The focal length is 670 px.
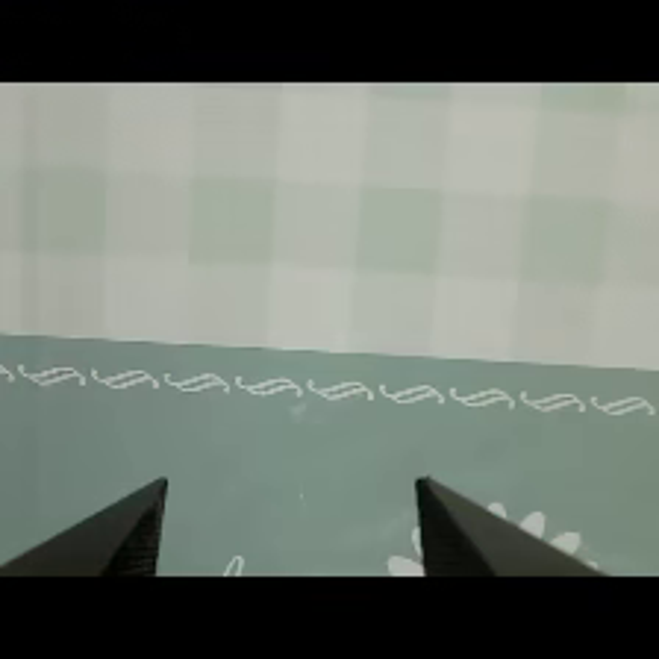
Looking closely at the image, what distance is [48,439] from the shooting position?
35.0 centimetres

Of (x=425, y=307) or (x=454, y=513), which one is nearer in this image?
(x=454, y=513)

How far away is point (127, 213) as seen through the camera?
0.332 metres

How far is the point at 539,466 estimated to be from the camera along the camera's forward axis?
35.3 centimetres

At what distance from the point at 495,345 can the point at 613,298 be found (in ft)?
0.205

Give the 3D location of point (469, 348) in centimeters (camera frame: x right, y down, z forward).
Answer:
(9.3, -0.9, 34.4)

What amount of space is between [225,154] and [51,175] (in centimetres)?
8.5

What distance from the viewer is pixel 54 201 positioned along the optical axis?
33.0 centimetres

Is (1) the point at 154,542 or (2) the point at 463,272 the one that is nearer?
(1) the point at 154,542

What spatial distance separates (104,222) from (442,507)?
23.2cm

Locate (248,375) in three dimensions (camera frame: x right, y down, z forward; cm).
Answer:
(-1.9, 0.5, 34.6)

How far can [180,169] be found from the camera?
32.8 centimetres

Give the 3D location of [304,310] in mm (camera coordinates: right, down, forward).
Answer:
(9, -28, 340)

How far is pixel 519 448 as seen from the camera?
0.352m

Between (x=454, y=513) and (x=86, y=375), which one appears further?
(x=86, y=375)

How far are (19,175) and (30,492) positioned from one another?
16.1 centimetres

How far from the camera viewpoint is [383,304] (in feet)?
1.115

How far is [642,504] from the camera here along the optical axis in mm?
358

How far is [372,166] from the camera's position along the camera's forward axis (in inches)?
12.91

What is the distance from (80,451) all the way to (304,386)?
0.121m

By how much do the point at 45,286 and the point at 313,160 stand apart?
0.482 ft
